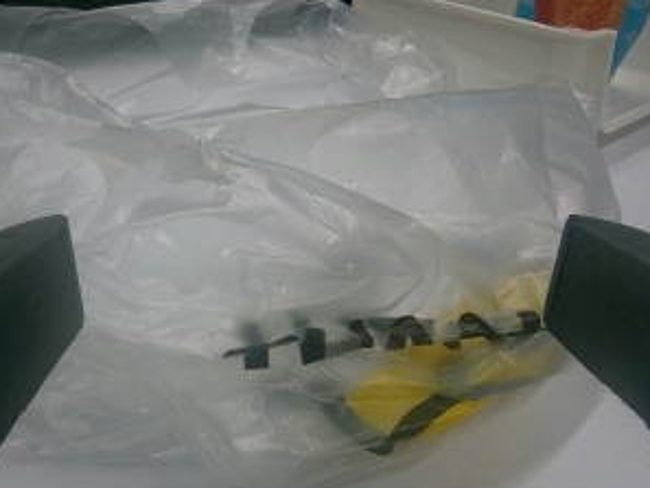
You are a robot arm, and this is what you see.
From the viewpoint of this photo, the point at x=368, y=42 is 31.6cm away.
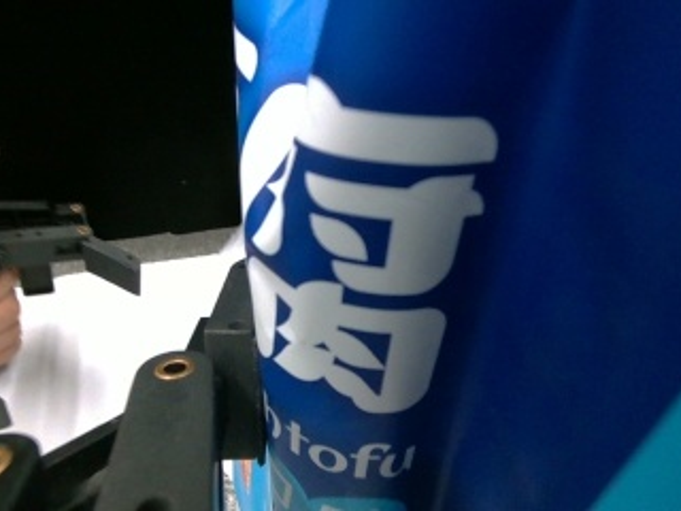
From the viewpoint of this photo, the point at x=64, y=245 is 25.9cm away.
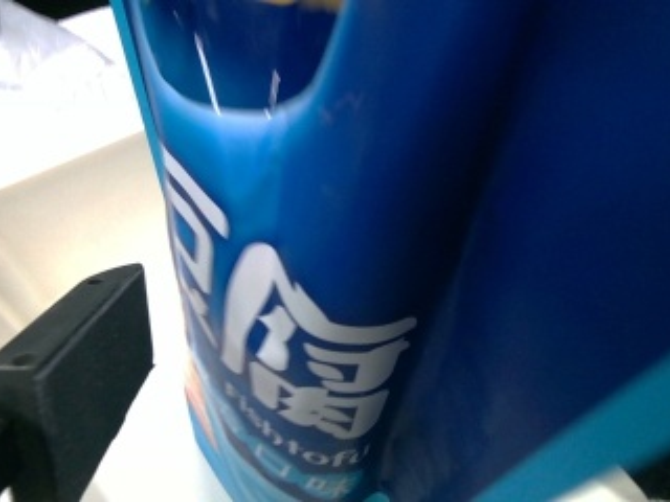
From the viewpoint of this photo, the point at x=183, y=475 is 19.6cm away.
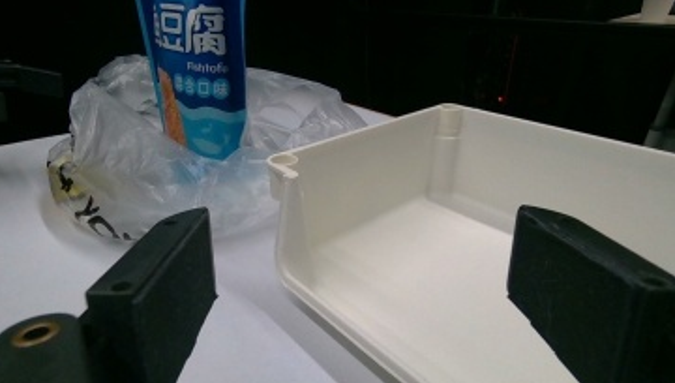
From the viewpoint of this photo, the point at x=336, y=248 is 30.1cm away.
